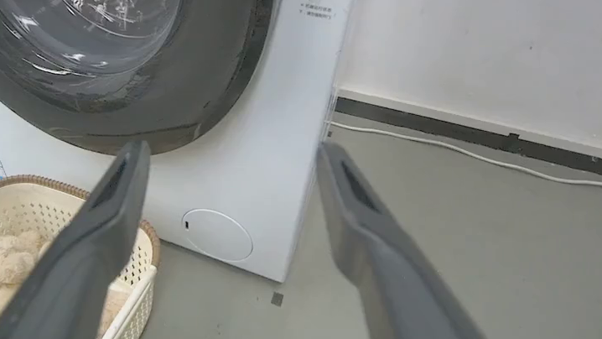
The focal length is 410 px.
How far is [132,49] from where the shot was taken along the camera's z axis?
47.1cm

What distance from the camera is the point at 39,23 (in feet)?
1.55

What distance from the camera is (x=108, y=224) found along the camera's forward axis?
81 millimetres

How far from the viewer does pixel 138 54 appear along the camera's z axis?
457 millimetres

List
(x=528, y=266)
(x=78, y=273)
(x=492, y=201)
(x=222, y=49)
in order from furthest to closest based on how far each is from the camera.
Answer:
(x=492, y=201) → (x=528, y=266) → (x=222, y=49) → (x=78, y=273)

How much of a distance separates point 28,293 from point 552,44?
99.3 centimetres

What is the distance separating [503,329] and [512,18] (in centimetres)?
56.0

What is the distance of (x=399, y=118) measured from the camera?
1.04m

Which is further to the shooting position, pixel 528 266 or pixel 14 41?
pixel 528 266

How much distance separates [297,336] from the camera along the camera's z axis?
62.9 cm

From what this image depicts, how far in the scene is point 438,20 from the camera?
874 mm

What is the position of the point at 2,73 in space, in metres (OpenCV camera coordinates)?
(-0.376, -0.120, 0.456)

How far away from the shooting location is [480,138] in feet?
3.35

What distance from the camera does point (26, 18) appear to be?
46.5 centimetres

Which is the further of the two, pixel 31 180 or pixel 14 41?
pixel 31 180

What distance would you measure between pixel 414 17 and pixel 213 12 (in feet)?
2.10

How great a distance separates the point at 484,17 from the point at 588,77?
236 millimetres

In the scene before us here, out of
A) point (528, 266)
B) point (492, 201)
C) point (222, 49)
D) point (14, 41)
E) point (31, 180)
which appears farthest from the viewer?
point (492, 201)

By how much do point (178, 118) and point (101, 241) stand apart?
369 millimetres

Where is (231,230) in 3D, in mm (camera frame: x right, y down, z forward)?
(-100, 87, 595)

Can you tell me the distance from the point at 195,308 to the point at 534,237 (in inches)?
24.84

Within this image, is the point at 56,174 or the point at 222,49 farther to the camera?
the point at 56,174

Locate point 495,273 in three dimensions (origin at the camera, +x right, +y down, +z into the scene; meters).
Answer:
(0.320, 0.171, 0.776)
